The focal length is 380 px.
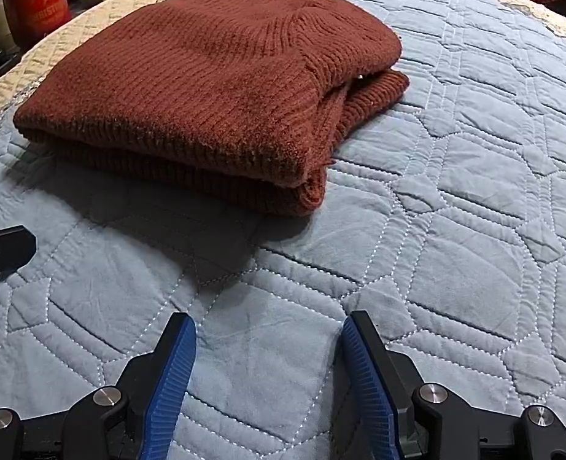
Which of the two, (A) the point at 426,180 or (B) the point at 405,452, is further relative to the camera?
(A) the point at 426,180

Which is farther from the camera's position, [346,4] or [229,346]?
[346,4]

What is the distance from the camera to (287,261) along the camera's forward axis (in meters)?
0.129

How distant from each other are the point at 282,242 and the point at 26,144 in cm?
16.6

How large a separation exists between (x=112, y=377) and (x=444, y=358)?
0.104m

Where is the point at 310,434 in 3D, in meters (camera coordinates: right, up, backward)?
(0.008, -0.058, -0.094)

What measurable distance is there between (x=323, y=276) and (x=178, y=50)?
0.120 metres

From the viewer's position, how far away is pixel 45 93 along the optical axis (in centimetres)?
14.8

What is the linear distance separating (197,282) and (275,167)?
0.047 m

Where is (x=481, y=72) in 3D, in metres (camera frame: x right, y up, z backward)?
(0.135, 0.105, -0.208)

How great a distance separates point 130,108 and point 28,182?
8.0cm

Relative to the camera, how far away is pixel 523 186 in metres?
0.147

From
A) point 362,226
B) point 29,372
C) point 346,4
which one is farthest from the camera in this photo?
point 346,4

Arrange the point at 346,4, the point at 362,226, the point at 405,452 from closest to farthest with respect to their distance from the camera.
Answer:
the point at 405,452
the point at 362,226
the point at 346,4

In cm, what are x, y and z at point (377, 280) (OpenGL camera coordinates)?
(3.3, -1.7, -12.3)

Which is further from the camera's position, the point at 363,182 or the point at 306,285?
the point at 363,182

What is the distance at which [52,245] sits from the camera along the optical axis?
0.130 metres

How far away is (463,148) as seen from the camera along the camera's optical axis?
0.163m

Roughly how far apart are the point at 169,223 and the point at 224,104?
0.050m

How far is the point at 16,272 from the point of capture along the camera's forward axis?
0.122 metres

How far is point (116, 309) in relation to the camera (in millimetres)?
115

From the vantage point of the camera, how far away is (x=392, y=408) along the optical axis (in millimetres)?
73

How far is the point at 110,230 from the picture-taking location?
13.5 centimetres
